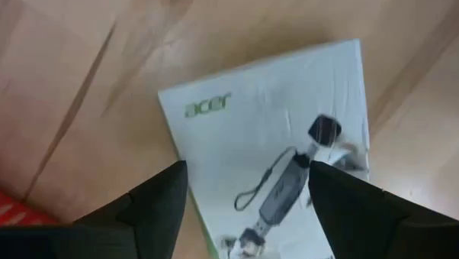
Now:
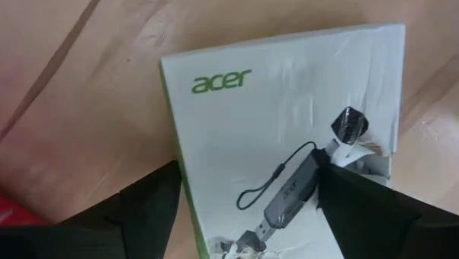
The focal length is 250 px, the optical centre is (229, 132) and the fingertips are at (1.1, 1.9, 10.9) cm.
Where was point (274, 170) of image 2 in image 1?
[263, 175]
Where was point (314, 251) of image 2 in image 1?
[307, 244]
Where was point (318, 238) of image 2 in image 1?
[309, 232]
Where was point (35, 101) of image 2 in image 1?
[64, 136]
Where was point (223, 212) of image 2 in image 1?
[224, 214]
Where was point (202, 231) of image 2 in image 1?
[208, 231]
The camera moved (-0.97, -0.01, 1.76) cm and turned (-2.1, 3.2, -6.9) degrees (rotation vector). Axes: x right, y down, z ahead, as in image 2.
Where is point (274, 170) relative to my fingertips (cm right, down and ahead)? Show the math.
Match in image 1: (263, 175)
Lens distortion: small
With the camera's turn undone = (263, 175) rotated by (2.1, -3.2, 6.9) degrees = (244, 168)
Parallax in x = 244 - 274 = -30 px
Pixels from centre = 244 - 229 = 15 px
Depth = (focal length * move right - pixels from centre * move ahead) / parallax = (250 * (-0.97) - 15 * 1.76) / (-30) = (-242.5 - 26.4) / (-30) = -268.9 / (-30) = 9.0 cm
Right of the camera = (x - centre x) * depth / focal length = (274 - 229) * 9.0 / 250 = 1.6 cm
Down from the camera = (y - centre y) * depth / focal length = (170 - 132) * 9.0 / 250 = 1.4 cm
Offset = (right, down, depth) - fingertips = (1.6, 1.4, 9.0) - (1.1, 1.9, 10.9) = (0.5, -0.5, -1.9) cm
Would closing now pinch that exact spot? maybe
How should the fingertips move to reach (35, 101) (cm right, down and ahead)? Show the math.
Match in image 1: (64, 136)
Lens distortion: small
With the camera's turn undone = (64, 136) rotated by (2.1, -3.2, 6.9) degrees = (44, 105)
Parallax in x = 44 - 35 = 9 px, too small to triangulate
Depth ~ 9.0 cm
Right of the camera = (x - centre x) * depth / focal length = (35 - 229) * 9.0 / 250 = -7.0 cm
Down from the camera = (y - centre y) * depth / focal length = (101 - 132) * 9.0 / 250 = -1.1 cm
Offset = (right, down, depth) - fingertips = (-7.0, -1.1, 9.0) - (1.1, 1.9, 10.9) = (-8.1, -3.0, -1.9) cm
Would closing now pinch that exact spot? no
